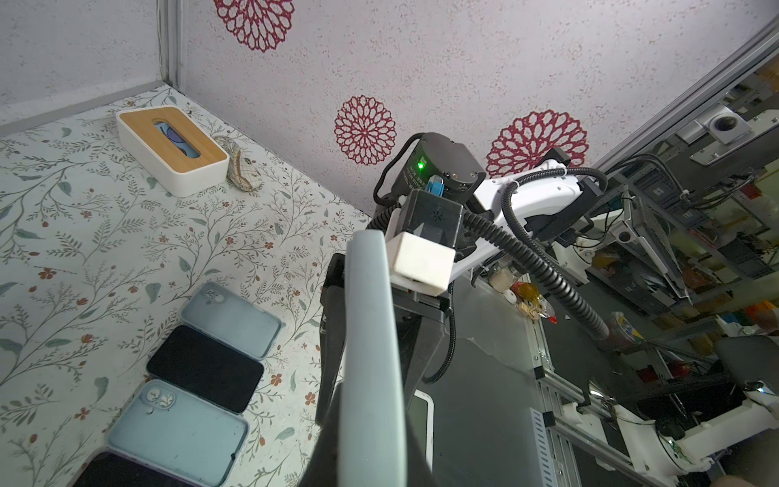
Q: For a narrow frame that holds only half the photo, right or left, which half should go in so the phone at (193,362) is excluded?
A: Right
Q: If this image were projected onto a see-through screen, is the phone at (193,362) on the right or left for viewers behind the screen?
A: Right
